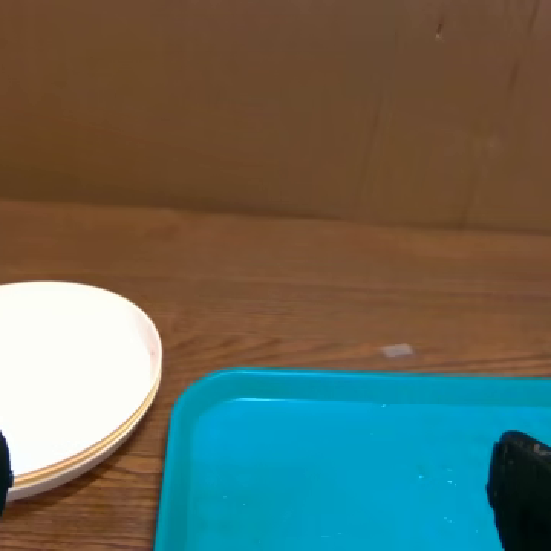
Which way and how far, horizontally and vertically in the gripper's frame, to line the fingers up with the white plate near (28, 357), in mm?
left 150 mm, down 125 mm
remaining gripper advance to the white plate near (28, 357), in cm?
20.7 cm
